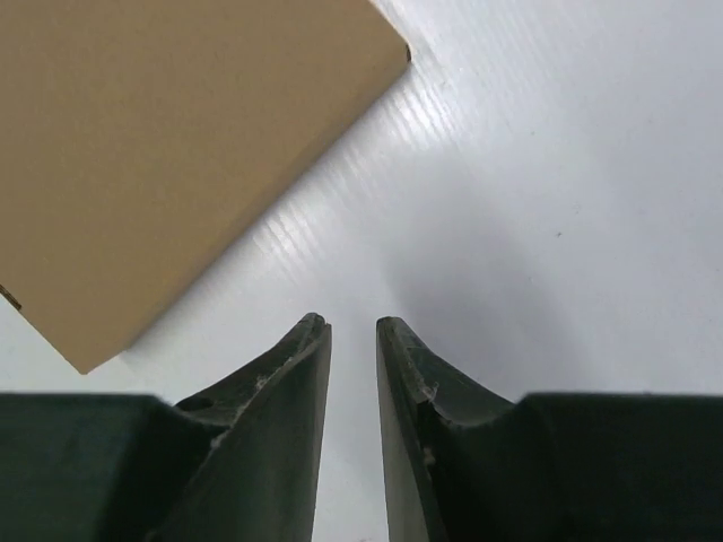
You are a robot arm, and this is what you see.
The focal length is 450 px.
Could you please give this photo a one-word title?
Cardboard
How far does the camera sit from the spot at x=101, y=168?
18 cm.
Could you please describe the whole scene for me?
A flat brown cardboard object, which looks like a box, lies at an angle on a smooth, pale surface and runs out of view at the upper left. Two dark gripper fingers reach in from the bottom edge with an empty gap between them. A few small dark specks are visible on the otherwise bare surface.
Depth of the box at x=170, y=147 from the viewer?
18 cm.
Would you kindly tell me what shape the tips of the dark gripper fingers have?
The gripper fingers taper to narrow, pointed tips.
